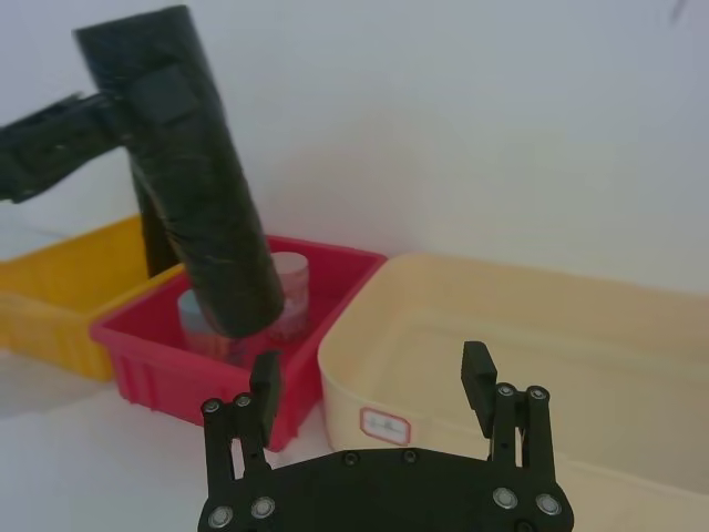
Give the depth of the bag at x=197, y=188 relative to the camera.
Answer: 19.9 cm
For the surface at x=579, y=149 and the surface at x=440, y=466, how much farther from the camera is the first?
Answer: 27.4 cm
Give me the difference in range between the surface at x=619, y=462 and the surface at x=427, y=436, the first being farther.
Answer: 7.0 cm
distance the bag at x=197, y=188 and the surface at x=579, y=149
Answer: 33.7 cm
